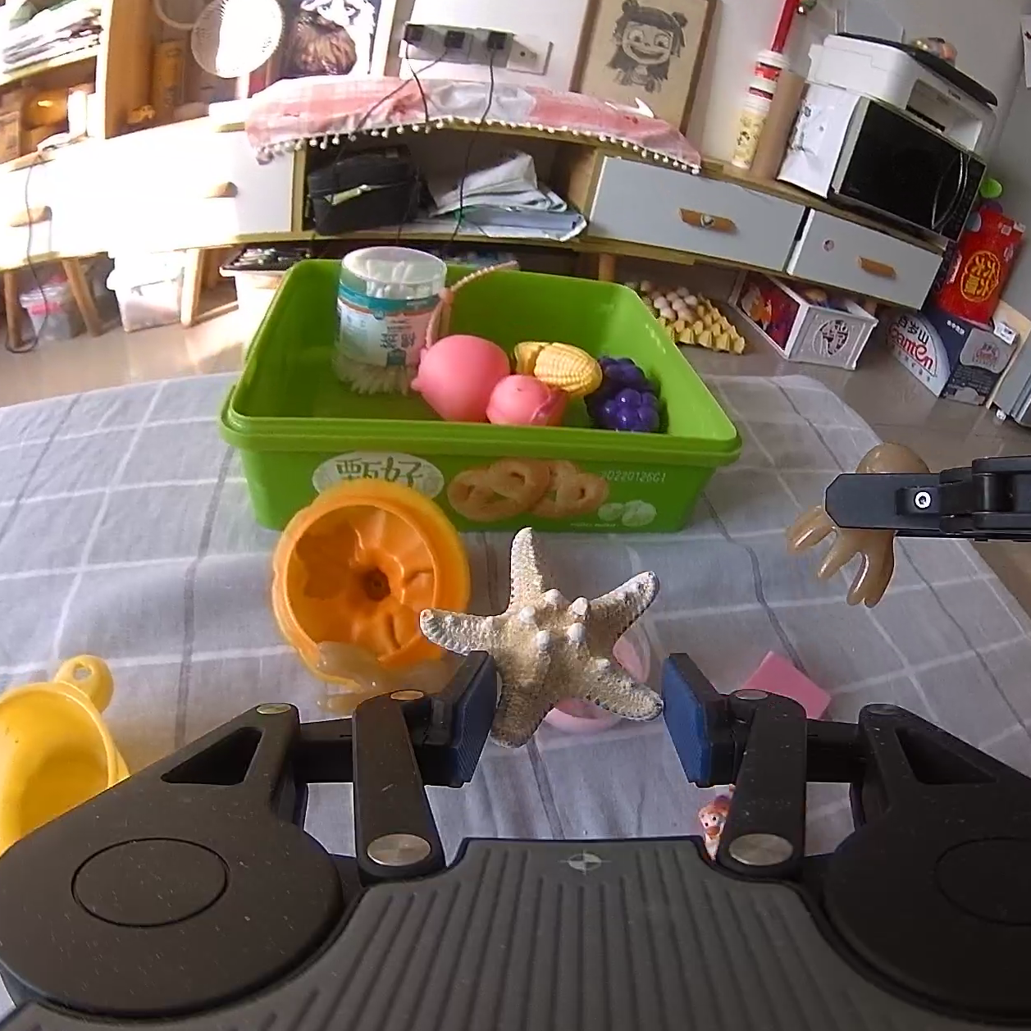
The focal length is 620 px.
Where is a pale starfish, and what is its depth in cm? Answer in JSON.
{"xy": [557, 651], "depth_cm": 15.8}
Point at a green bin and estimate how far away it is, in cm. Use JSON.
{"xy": [495, 475], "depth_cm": 28.2}
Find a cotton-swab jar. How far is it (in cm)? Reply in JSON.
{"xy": [389, 311], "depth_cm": 33.1}
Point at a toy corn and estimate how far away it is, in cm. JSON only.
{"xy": [558, 368], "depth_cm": 35.2}
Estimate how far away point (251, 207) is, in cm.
86.4
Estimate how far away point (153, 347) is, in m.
0.935
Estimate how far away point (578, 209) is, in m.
1.092
